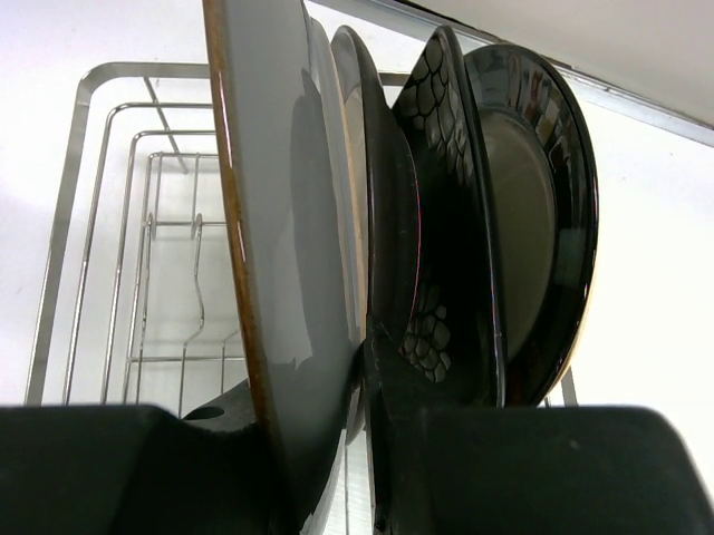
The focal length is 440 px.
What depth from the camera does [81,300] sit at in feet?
1.141

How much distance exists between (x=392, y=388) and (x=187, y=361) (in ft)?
0.969

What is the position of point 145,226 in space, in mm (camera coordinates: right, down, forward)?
(-180, -37, 370)

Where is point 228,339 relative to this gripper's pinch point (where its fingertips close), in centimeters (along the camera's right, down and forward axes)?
(-9.9, 3.5, 20.0)

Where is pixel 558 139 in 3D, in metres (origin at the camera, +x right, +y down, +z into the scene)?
(0.086, -0.056, 0.189)

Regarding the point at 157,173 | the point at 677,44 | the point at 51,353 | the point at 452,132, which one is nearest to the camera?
the point at 452,132

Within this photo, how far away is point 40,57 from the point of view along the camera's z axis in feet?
1.340

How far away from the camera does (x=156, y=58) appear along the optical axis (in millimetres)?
421

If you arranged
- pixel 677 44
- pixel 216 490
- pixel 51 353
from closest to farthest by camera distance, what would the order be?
pixel 216 490 < pixel 51 353 < pixel 677 44

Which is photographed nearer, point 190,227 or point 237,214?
point 237,214

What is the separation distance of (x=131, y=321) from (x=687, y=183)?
54.1 cm

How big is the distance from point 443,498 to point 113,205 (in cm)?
41.3

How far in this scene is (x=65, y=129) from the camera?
39.0 cm

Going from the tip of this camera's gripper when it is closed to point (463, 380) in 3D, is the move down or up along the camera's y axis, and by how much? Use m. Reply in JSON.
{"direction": "down", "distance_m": 0.032}

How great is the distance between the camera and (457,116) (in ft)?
0.658

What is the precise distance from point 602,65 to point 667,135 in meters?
0.101

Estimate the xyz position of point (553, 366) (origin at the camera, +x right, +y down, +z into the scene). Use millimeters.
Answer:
(81, 40, 182)

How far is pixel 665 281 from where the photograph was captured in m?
0.409

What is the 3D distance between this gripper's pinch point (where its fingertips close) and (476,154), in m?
0.090

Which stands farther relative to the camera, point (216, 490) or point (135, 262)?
point (135, 262)

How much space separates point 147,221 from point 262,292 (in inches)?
13.89

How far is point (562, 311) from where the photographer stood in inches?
7.12

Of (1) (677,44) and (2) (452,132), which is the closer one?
(2) (452,132)

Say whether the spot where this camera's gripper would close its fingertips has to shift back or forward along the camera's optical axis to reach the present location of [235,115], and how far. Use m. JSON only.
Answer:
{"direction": "back", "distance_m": 0.089}

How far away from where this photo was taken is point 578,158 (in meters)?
0.174

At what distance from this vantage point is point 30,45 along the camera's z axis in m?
0.411

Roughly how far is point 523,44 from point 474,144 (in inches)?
15.02
